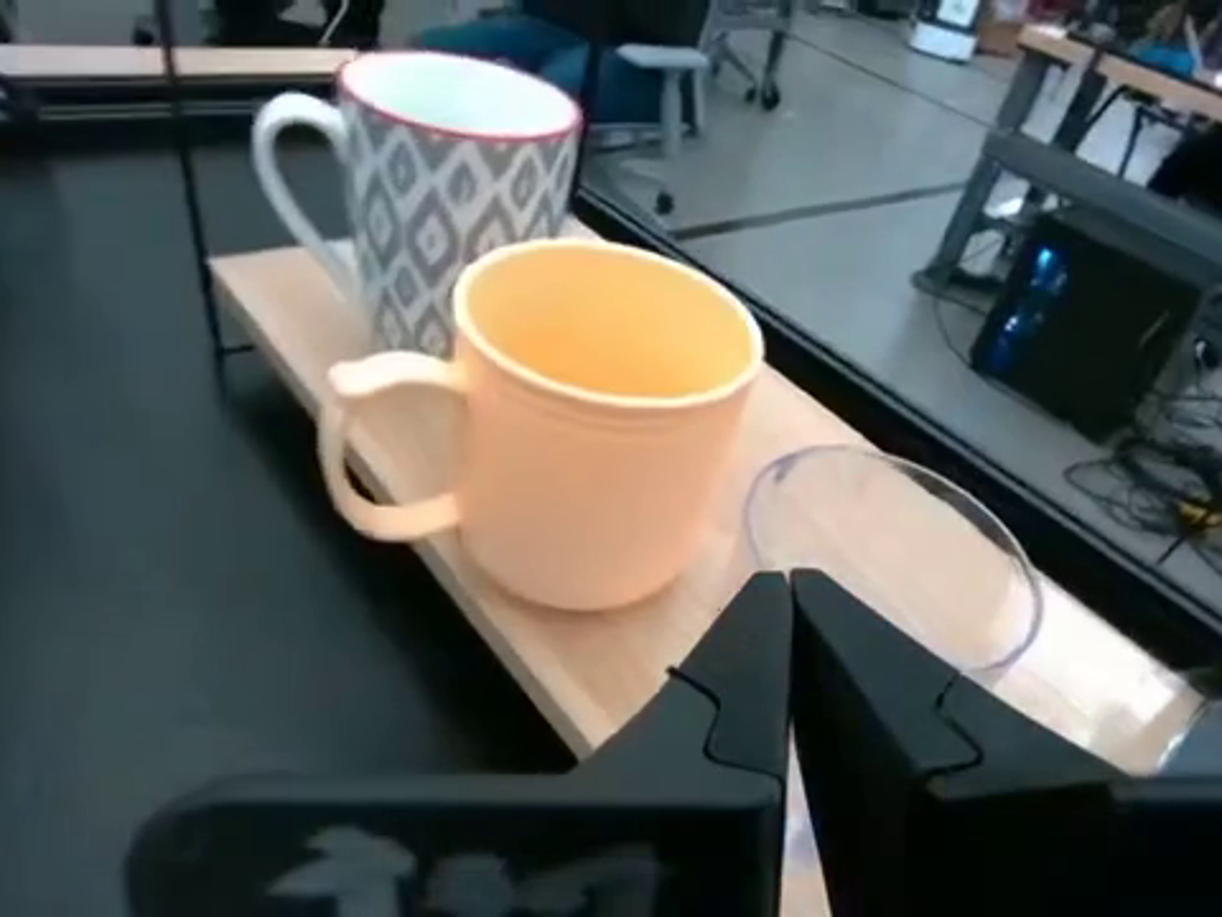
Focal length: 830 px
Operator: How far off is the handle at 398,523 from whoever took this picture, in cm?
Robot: Roughly 23.7 cm from the viewpoint.
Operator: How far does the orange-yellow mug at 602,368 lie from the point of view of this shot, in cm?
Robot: Somewhere near 26.5 cm.
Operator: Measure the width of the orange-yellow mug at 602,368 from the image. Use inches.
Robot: Maybe 3.7 in.
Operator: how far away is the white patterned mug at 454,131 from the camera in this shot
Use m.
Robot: Its depth is about 0.264 m.
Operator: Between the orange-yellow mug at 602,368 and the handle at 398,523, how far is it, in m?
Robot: Around 0.078 m.
